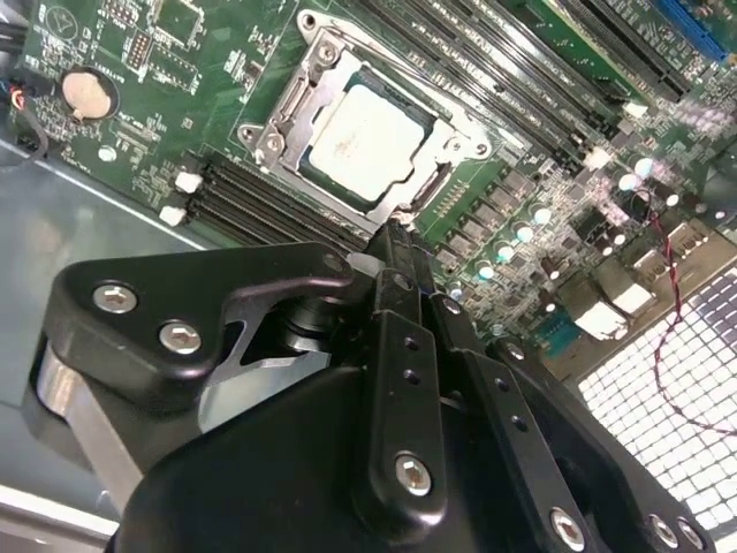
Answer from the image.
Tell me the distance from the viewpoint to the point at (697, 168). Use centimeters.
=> The depth is 21.8 centimeters.
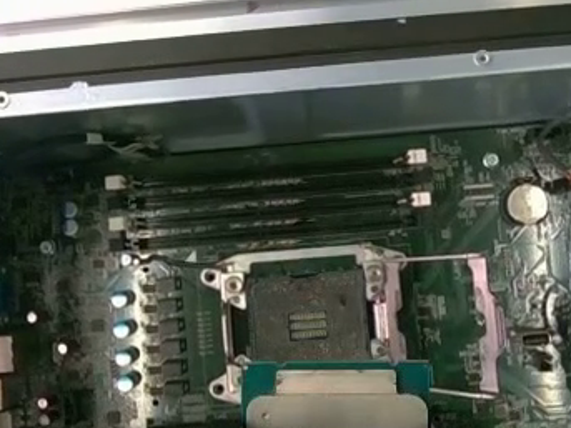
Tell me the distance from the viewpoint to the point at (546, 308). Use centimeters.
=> The depth is 32.7 centimeters.
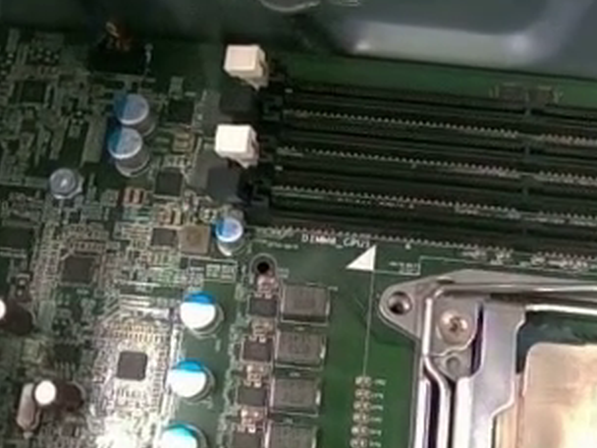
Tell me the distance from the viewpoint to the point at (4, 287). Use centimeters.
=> The depth is 18.2 centimeters.
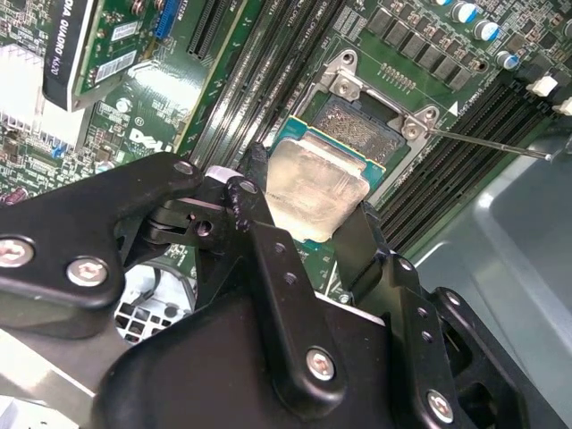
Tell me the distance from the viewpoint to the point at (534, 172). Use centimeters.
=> The depth is 20.0 centimeters.
